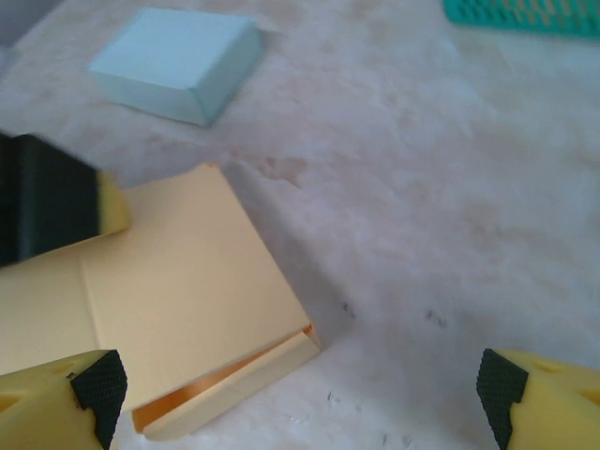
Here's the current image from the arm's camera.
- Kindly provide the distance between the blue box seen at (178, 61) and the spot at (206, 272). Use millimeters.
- That's roughly 231 millimeters.
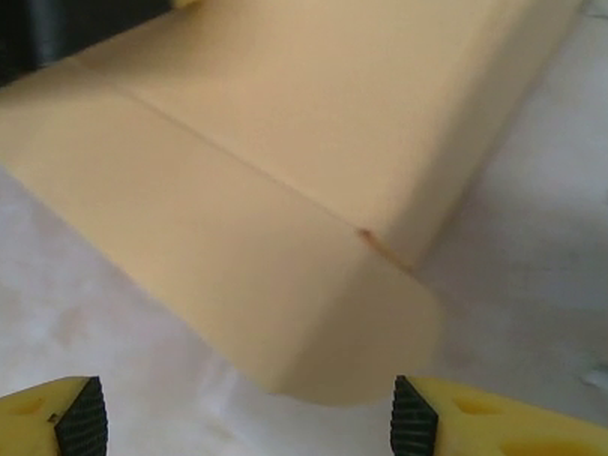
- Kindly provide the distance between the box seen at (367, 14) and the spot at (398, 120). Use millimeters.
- That's roughly 30 millimeters.
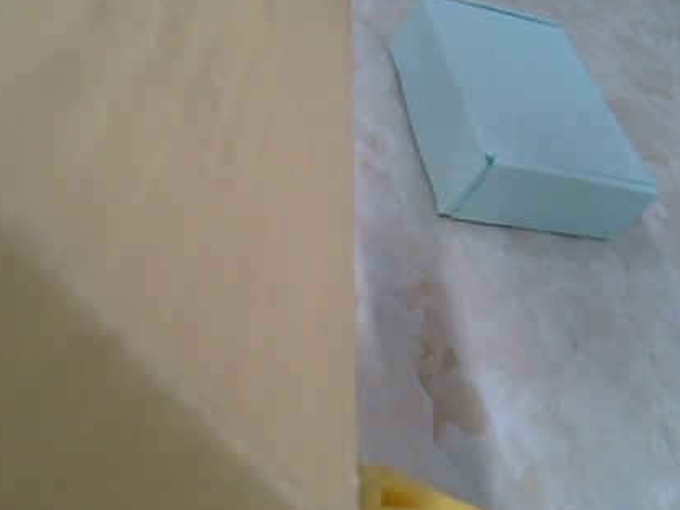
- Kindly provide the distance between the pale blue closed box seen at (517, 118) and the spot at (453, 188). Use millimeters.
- That's roughly 51 millimeters.
